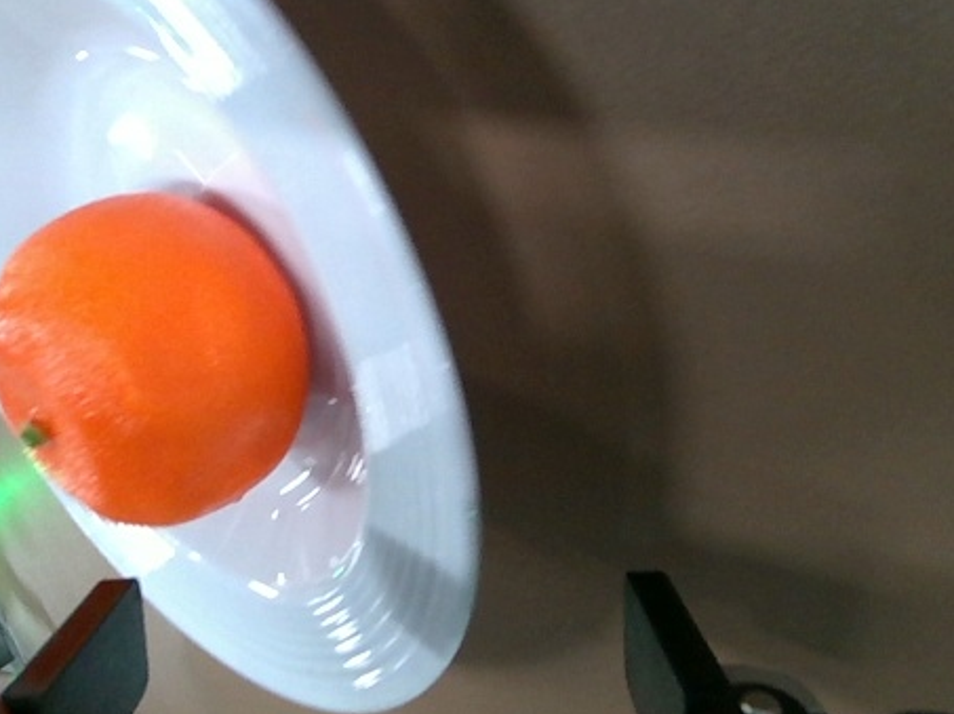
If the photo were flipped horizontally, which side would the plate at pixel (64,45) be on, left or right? right
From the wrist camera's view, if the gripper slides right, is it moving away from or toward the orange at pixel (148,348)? away from
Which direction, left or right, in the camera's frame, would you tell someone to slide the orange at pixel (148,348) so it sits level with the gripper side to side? right
